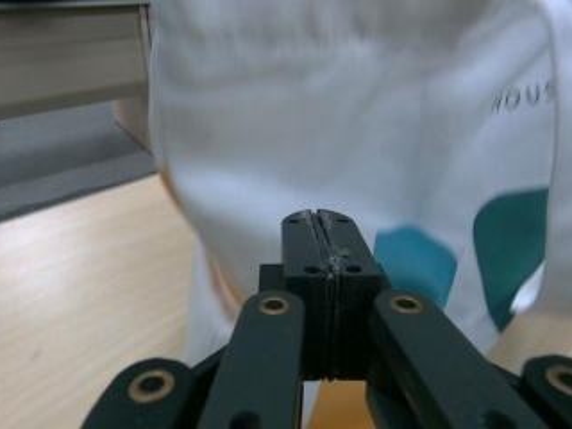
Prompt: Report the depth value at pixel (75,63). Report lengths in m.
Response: Approximately 1.465 m

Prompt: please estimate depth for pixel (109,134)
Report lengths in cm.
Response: Approximately 214.6 cm

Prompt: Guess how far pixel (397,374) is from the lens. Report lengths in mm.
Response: Approximately 61 mm

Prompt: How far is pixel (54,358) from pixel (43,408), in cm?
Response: Approximately 4.2 cm

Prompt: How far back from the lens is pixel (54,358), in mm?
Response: Approximately 310 mm

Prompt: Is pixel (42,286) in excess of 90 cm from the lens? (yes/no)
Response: No

